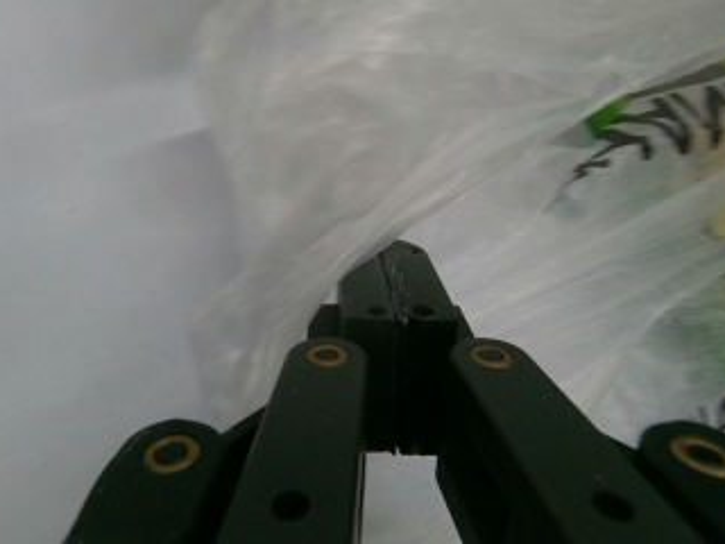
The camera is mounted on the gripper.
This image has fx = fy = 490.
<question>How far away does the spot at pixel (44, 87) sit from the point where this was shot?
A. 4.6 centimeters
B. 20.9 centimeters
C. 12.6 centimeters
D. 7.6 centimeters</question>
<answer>C</answer>
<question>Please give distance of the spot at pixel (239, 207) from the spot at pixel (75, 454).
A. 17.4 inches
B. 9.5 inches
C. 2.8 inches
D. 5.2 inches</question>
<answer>C</answer>
